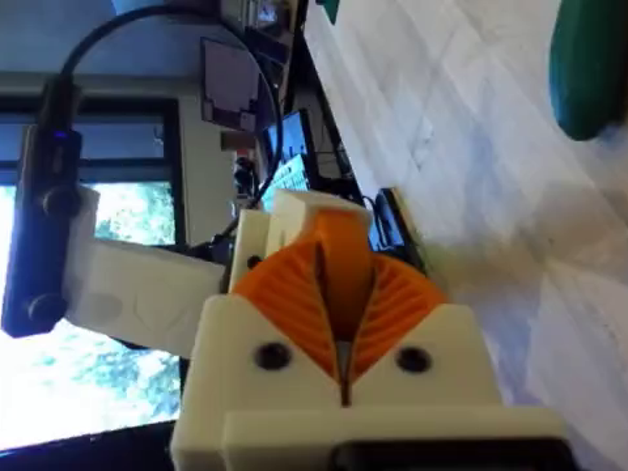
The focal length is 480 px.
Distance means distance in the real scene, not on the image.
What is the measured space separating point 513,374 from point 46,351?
2560 millimetres

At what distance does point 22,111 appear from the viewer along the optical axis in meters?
3.00

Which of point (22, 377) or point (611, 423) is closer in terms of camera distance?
point (611, 423)

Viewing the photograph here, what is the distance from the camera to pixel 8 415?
2.23m

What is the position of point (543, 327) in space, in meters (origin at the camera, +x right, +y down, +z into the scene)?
(0.144, 0.058, 0.294)

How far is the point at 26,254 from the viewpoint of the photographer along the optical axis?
0.855 feet

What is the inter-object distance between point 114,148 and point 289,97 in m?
2.09

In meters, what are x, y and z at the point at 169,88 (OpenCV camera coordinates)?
(-1.008, -1.033, 3.388)

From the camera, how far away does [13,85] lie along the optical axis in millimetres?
2938

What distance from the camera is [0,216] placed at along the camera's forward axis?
2.65 meters

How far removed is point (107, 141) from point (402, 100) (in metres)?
3.12

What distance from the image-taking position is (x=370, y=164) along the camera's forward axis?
564mm

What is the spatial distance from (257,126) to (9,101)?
1948 mm

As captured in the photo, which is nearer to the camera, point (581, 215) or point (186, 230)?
point (581, 215)

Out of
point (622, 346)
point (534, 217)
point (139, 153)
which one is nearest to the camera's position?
point (622, 346)

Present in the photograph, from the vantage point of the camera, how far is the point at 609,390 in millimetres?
248

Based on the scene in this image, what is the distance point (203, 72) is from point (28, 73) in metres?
1.69

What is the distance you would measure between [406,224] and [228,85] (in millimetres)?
1581

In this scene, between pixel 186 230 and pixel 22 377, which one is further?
pixel 186 230

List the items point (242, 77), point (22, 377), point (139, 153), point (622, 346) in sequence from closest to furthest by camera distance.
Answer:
point (622, 346) → point (242, 77) → point (22, 377) → point (139, 153)

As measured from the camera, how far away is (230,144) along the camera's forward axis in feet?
7.00

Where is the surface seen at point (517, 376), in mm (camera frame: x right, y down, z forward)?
(139, 96, 322)

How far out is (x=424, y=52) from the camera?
41.8 cm
